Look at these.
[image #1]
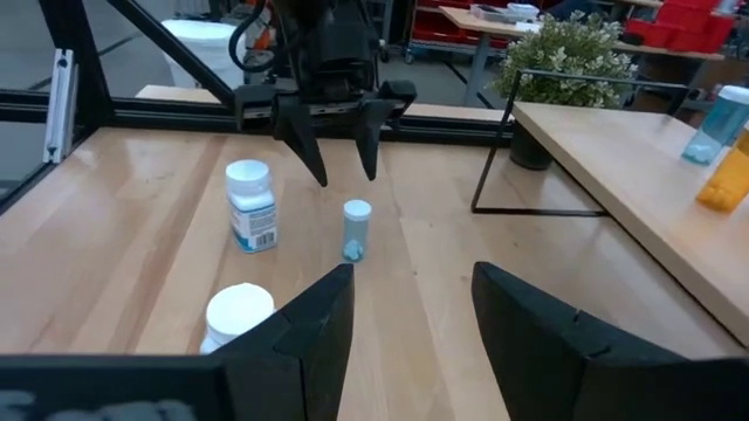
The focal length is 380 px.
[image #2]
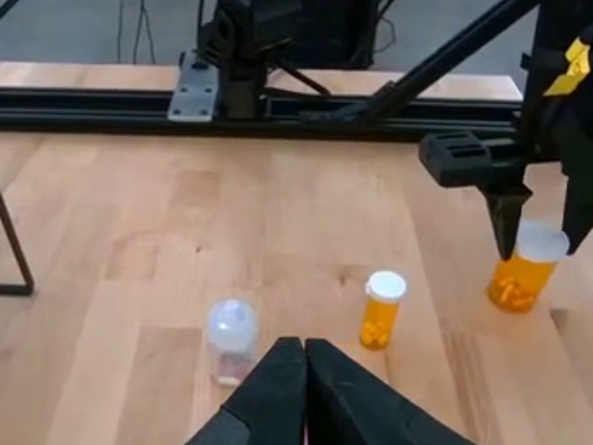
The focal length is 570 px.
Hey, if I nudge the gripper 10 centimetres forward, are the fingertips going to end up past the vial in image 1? no
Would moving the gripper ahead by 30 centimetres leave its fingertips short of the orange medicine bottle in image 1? no
